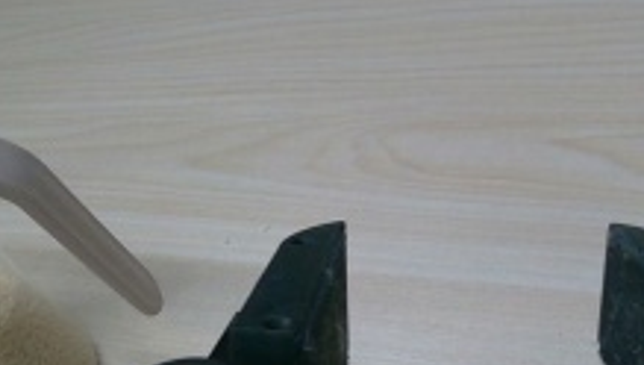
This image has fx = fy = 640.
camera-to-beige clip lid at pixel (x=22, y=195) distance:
0.165 m
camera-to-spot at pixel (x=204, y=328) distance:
0.224 m
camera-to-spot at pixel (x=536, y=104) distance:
0.257 m
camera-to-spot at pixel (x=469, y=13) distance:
0.324 m
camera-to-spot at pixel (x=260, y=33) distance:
0.370 m
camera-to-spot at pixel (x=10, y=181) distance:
0.164 m
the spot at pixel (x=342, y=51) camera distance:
0.331 m
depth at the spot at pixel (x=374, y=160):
0.262 m
